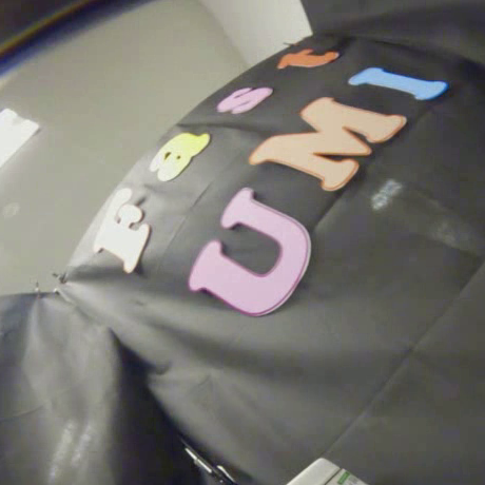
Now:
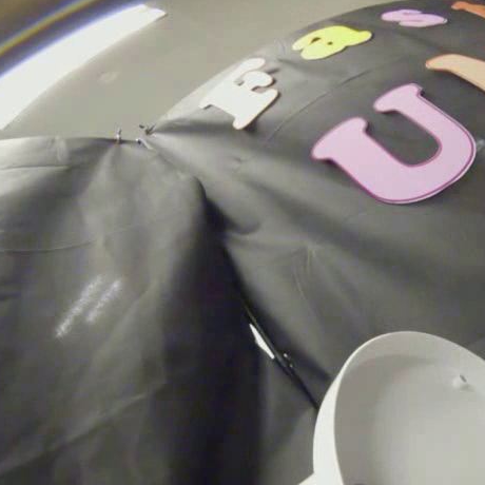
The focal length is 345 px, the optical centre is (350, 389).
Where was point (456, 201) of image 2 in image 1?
[308, 294]
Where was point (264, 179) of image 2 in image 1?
[162, 317]
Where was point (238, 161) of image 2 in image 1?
[139, 305]
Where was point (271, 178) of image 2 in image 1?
[167, 315]
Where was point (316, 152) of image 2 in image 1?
[192, 284]
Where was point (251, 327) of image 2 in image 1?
[187, 450]
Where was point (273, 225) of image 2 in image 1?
[181, 361]
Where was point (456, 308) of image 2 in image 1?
[339, 390]
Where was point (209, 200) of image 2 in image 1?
[125, 348]
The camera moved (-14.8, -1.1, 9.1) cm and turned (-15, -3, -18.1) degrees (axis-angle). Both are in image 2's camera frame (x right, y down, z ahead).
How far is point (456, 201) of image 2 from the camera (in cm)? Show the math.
Match in image 1: (308, 294)
Lens distortion: too large to triangulate
Depth ≈ 52.7 cm
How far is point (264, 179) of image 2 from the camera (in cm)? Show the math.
Match in image 1: (162, 317)
Lens distortion: too large to triangulate
Depth ≈ 64.0 cm
